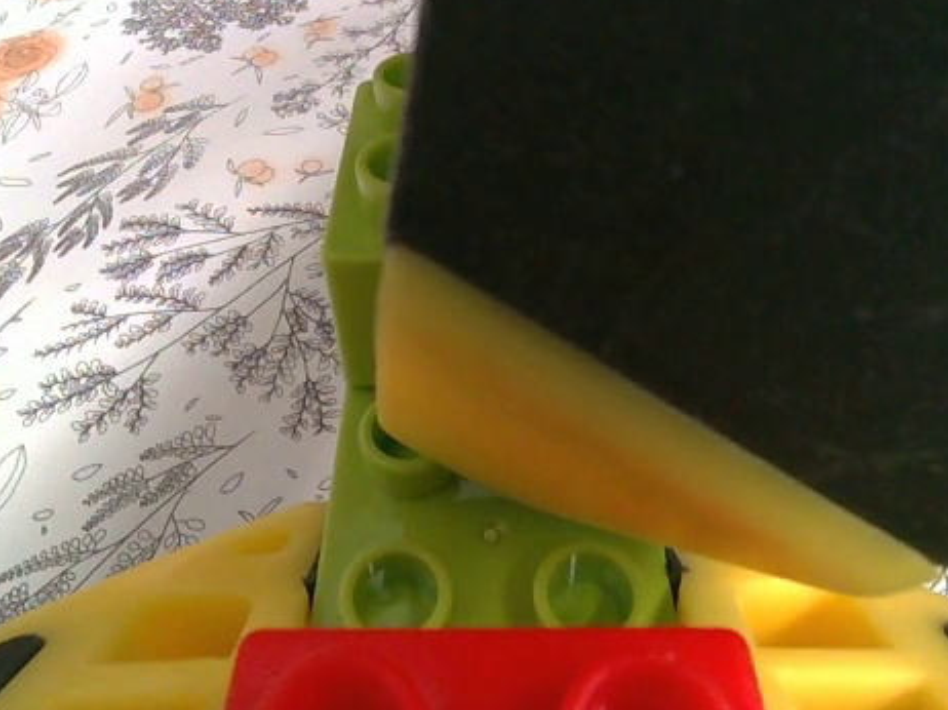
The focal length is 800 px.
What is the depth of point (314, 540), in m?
0.080
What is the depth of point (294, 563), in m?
0.076
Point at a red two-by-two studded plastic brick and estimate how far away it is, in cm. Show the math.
Location: (669, 682)
Opposite edges: (230, 685), (756, 685)
Apparent size = 756 - 230 = 526 px
True size: about 3.7 cm
Depth = focal length * true size / apparent size = 800 * 3.7 / 526 = 5.6 cm
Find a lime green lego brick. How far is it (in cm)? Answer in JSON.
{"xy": [356, 224], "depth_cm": 7.5}
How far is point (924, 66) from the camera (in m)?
0.031
